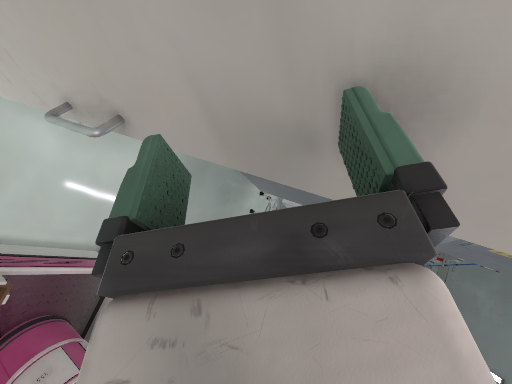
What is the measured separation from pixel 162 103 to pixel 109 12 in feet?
0.246

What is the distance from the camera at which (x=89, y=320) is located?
938mm

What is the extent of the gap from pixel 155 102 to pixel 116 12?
0.244 feet

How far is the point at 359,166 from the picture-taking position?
10.0 centimetres

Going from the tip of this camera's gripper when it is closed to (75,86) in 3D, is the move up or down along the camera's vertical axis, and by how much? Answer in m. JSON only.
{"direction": "up", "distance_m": 0.112}

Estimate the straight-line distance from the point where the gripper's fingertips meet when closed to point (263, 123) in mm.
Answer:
54

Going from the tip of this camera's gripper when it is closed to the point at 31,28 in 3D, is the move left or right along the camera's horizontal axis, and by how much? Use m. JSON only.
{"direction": "left", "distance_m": 0.253}

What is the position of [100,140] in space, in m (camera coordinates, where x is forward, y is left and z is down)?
(1.005, 0.699, -0.231)

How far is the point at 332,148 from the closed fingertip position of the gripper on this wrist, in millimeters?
64

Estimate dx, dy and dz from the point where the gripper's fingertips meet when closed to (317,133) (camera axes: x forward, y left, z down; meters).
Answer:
(0.029, -0.044, -0.011)

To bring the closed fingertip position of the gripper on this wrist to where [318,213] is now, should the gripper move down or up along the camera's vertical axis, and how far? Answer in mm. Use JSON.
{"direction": "down", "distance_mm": 36}

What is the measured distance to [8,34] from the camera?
0.293 m

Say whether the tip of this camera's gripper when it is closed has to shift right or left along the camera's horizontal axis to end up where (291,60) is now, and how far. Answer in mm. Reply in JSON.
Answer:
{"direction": "right", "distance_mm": 22}

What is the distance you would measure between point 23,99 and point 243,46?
58.8cm

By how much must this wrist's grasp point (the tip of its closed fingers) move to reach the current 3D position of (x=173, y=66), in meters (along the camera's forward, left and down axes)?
(0.054, 0.066, -0.073)

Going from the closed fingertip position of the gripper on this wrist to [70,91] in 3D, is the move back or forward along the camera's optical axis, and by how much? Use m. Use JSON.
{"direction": "forward", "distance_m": 0.191}

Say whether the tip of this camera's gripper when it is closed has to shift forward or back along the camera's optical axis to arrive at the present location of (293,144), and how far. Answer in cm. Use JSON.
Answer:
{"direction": "forward", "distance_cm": 4.7}

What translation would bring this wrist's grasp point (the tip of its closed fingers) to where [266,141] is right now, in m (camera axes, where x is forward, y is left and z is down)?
(0.060, -0.010, -0.013)

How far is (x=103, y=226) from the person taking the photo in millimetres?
89

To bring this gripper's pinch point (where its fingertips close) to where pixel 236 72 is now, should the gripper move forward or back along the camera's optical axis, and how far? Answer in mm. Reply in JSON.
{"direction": "forward", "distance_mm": 28}
